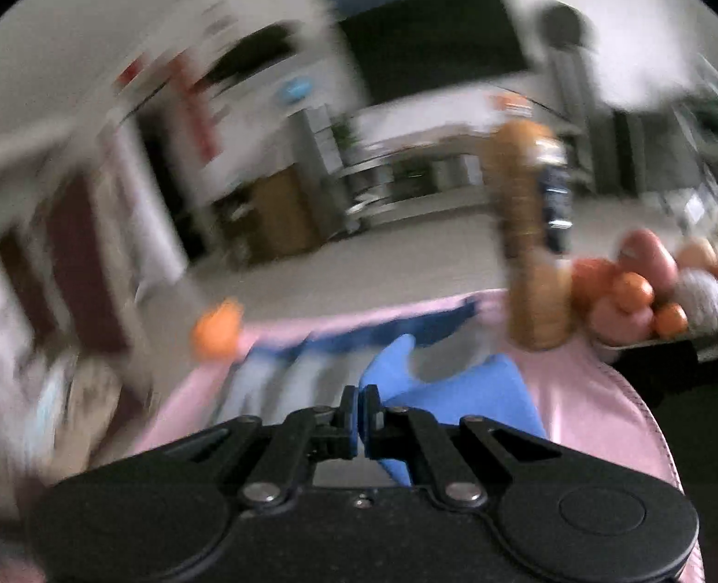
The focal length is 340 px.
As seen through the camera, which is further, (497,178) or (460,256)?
(460,256)

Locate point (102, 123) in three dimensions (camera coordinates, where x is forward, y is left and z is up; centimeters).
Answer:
(268.1, 282.2, 190.6)

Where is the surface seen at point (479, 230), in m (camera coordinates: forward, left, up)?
(1.796, -0.658, 0.340)

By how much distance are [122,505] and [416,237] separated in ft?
6.59

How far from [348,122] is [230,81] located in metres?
0.95

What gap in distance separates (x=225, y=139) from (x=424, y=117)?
5.147 feet

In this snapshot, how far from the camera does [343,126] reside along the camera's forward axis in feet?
7.05

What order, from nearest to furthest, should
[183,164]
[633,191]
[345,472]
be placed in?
[345,472]
[633,191]
[183,164]

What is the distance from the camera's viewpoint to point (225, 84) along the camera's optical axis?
2.07m

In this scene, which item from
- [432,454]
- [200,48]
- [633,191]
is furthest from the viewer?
[200,48]

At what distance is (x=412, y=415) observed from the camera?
0.09 m

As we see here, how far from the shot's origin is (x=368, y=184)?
2.30 m

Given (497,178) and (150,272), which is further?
(150,272)

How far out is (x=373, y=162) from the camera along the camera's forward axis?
6.939 ft

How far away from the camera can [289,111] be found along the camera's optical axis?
2.24 meters

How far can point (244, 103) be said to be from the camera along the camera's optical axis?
228.9cm

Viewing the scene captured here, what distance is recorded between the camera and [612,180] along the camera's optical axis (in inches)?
66.43

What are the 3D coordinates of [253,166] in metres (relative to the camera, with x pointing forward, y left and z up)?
(2.523, 0.830, 0.994)

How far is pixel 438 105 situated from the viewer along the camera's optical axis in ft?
6.53

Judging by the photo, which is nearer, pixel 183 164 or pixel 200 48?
pixel 200 48

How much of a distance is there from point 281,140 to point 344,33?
92.8 cm

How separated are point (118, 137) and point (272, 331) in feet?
11.93

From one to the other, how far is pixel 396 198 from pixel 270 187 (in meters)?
0.85
